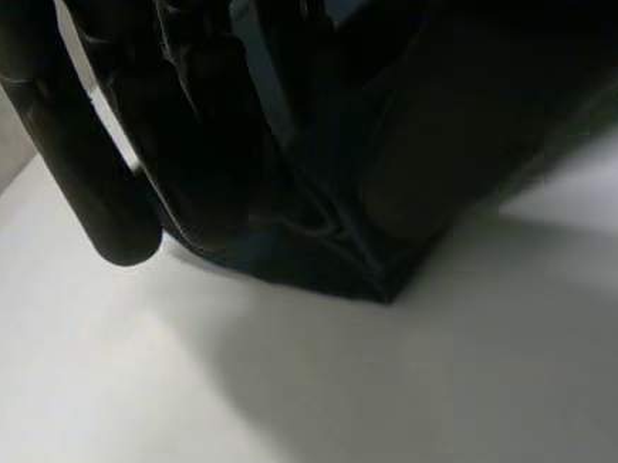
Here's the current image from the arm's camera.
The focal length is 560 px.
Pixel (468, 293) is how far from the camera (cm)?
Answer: Roughly 13.2cm.
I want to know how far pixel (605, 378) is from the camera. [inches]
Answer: Roughly 4.0in from the viewpoint.
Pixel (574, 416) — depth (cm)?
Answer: I'd say 10.1cm.
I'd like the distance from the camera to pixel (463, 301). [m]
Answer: 0.131m or so.
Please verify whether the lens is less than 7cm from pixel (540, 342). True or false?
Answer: False.
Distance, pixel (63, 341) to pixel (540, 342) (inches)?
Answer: Straight line: 7.9in.
